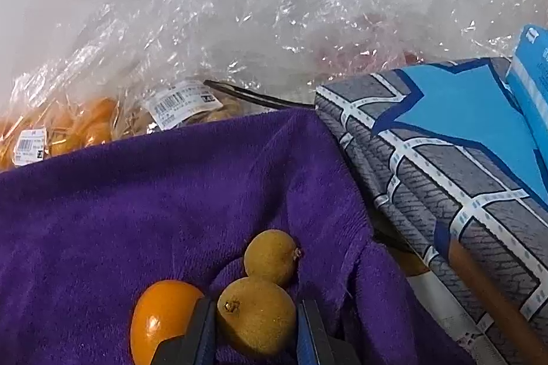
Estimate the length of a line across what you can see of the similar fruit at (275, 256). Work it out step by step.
True size ≈ 2.3 cm
Edge pixels: (247, 248), (297, 263)
Apparent size = √((297 - 247)² + (263 - 248)²) = 52 px
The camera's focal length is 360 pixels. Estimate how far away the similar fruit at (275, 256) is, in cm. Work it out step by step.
Distance from the camera = focal length · true size / apparent size = 360 · 2.3 / 52 = 15.9 cm
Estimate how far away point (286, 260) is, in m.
0.155
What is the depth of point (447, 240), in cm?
13.5
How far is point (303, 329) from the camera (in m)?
0.105
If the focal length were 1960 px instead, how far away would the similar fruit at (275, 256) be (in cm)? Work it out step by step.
Distance from the camera = focal length · true size / apparent size = 1960 · 2.3 / 52 = 86.7 cm
